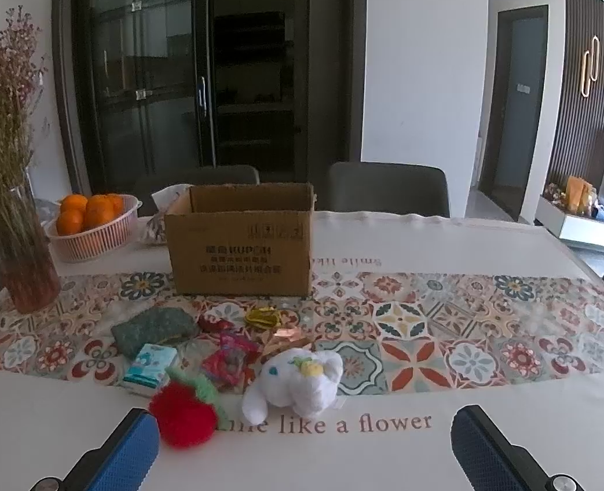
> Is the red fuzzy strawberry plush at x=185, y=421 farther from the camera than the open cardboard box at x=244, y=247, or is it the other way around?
the open cardboard box
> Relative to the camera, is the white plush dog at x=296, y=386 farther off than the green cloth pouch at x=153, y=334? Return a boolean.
false
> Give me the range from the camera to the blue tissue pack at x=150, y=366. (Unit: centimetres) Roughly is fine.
41 centimetres
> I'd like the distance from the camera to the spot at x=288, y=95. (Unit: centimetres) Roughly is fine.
183 centimetres
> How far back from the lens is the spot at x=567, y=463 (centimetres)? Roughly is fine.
28 centimetres
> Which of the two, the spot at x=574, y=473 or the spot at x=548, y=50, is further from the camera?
the spot at x=548, y=50
